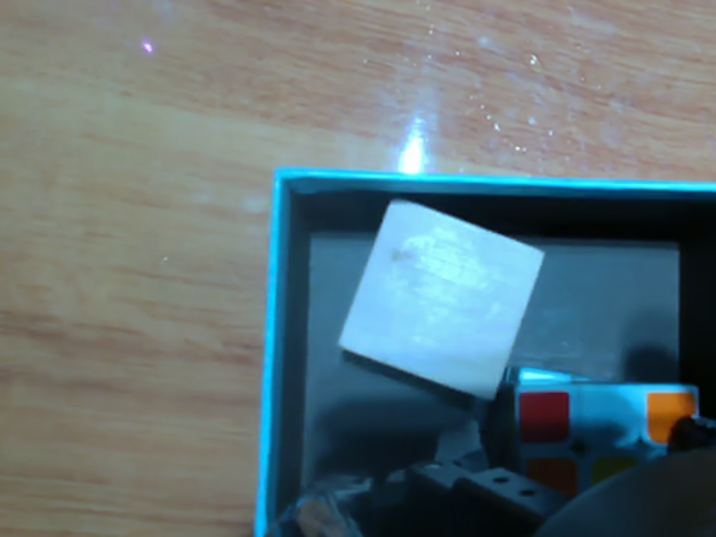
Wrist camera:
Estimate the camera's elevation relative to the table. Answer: 26.2 cm
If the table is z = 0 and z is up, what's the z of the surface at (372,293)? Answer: 6.0 cm
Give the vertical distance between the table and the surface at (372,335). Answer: 6.1 cm
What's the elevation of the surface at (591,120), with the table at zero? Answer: 0.0 cm
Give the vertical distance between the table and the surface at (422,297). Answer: 6.0 cm
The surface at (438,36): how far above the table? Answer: 0.0 cm
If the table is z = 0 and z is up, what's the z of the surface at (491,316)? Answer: 6.1 cm
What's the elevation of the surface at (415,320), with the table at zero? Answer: 6.1 cm
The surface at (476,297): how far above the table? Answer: 6.0 cm
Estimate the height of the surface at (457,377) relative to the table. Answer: 6.1 cm
